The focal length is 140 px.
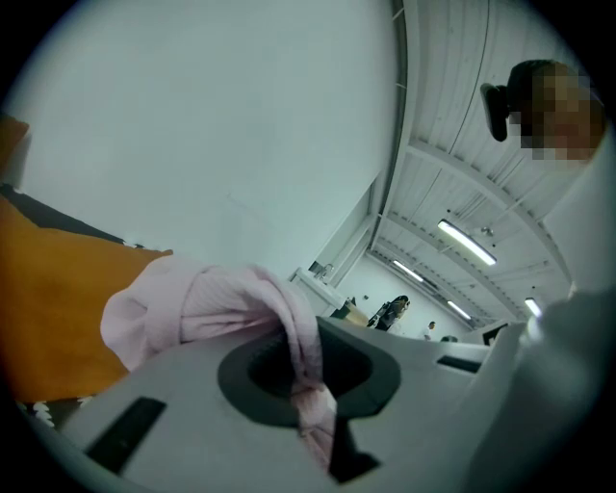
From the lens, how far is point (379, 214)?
8.889ft

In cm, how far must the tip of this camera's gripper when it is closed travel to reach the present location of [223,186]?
48.6

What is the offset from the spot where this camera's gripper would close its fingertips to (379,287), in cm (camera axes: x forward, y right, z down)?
(413.9, 229.6, 120.7)

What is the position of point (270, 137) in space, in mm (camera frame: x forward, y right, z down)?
(433, -126, -389)

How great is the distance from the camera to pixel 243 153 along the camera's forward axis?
0.403 metres

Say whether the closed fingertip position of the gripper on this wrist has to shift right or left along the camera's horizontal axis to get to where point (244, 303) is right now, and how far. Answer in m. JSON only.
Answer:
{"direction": "left", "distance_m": 0.054}

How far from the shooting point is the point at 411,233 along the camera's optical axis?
2567 millimetres

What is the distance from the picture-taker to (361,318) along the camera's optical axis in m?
2.250

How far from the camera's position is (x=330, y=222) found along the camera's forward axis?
1.245m

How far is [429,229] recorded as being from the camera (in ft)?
7.602

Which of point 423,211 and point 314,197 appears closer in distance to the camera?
point 314,197

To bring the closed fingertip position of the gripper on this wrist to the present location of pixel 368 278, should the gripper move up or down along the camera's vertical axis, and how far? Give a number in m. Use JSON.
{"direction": "down", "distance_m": 0.941}

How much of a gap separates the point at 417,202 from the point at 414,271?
2.598 metres

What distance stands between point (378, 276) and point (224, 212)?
15.596ft

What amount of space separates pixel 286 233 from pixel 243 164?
466 mm

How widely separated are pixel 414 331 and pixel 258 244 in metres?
5.519

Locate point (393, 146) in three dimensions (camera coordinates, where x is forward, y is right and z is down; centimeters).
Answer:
(143.7, 106.8, -125.2)

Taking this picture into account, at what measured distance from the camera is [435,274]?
3338mm

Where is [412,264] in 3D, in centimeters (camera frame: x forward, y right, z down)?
(358.3, 298.1, 47.0)

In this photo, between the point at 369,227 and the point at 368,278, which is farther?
the point at 368,278

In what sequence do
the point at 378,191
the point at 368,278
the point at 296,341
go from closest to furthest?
1. the point at 296,341
2. the point at 378,191
3. the point at 368,278

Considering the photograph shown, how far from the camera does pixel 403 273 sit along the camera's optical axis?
13.300 feet

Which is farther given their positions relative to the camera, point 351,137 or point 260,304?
point 351,137

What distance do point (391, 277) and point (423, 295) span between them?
49.58 inches

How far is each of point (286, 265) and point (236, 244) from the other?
1.658 feet

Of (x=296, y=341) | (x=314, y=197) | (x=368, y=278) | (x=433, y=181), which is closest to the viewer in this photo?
(x=296, y=341)

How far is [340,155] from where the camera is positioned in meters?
0.798
